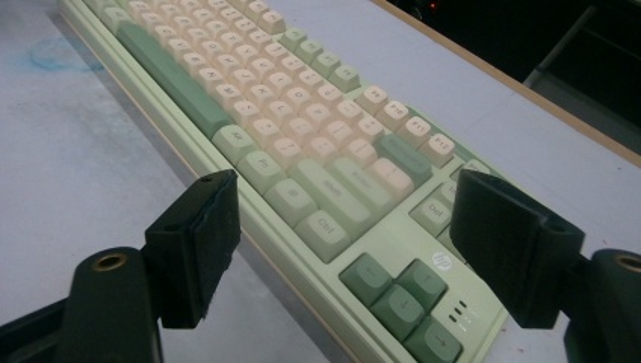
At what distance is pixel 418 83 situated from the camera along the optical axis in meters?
0.339

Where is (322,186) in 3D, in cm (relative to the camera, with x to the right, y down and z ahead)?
(0.2, 0.2, 16.9)

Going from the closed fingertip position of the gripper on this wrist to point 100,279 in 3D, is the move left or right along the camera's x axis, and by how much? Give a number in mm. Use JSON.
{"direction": "left", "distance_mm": 50}

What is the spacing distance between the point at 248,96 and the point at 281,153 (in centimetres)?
5.6

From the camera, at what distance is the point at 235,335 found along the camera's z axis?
0.140 metres

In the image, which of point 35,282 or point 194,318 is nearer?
point 194,318

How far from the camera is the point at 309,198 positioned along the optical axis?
0.162m

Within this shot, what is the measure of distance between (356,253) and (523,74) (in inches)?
65.37

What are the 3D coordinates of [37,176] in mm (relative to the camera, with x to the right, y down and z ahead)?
(-142, -3, 164)

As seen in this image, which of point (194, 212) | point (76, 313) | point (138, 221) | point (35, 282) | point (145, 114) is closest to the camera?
point (76, 313)

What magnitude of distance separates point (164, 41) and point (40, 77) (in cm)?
8.0

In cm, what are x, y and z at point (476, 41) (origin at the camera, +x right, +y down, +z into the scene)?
(77.2, -69.0, 159.4)

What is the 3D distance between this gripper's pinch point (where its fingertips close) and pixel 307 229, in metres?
0.046

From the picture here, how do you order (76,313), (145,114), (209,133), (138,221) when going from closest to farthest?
(76,313) < (138,221) < (209,133) < (145,114)

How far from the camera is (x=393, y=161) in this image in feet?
0.644

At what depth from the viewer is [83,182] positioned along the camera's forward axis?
6.63 inches

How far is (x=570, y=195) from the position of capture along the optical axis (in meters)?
0.279

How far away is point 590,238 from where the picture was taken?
249 millimetres

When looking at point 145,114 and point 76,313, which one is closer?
point 76,313

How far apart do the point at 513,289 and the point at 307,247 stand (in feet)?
0.304

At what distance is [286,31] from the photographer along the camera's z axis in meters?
0.257

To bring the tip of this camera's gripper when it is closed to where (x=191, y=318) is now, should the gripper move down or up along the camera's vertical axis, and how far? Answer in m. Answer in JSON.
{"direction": "down", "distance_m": 0.021}

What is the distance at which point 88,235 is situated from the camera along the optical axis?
0.151 m

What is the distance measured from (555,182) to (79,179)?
353 mm

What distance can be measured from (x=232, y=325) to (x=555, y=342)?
6.88 inches

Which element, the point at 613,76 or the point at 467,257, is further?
the point at 613,76

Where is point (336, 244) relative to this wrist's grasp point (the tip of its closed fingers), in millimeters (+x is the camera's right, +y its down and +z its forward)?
(-1, 20, 38)
